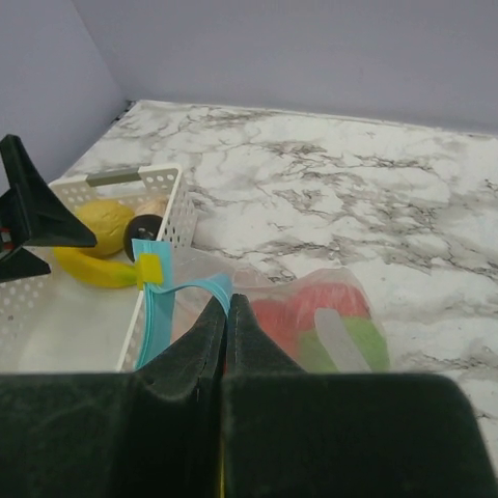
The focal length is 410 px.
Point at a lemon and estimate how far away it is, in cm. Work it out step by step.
Position in the image: (107, 218)
Opposite edges: (102, 199), (111, 254)
Apparent size = √((111 - 102)² + (254 - 199)²) = 56 px
Real size ≈ 7.2 cm
Distance = focal length × real size / apparent size = 410 × 7.2 / 56 = 52.7 cm
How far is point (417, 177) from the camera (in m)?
0.502
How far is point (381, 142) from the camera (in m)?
0.560
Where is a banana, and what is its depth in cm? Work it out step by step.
Position in the image: (91, 270)
Opposite edges: (89, 284), (97, 258)
Apparent size = √((97 - 89)² + (284 - 258)²) = 27 px
Real size ≈ 3.3 cm
Distance = focal length × real size / apparent size = 410 × 3.3 / 27 = 50.1 cm
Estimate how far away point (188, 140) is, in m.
0.684
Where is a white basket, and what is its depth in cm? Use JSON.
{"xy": [52, 322], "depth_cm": 51.0}
